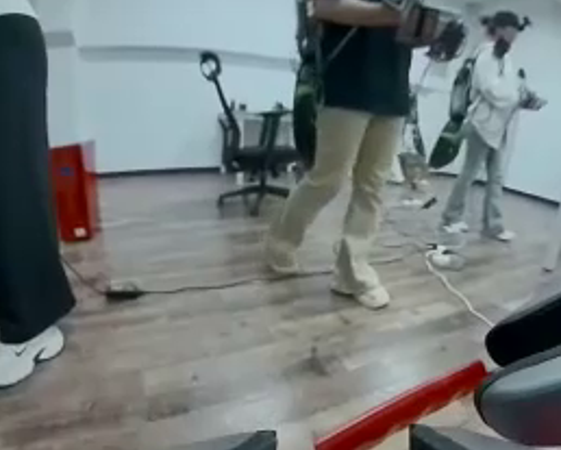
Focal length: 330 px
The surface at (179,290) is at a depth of 127.7 centimeters.
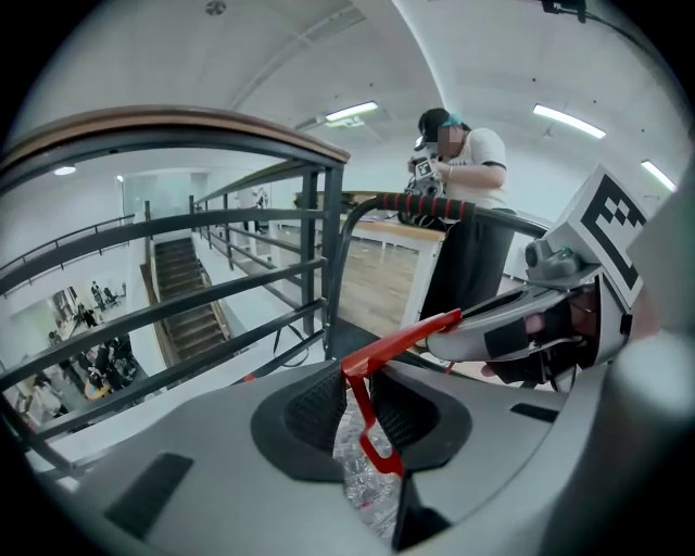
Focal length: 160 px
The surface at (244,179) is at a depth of 93.2 centimeters.
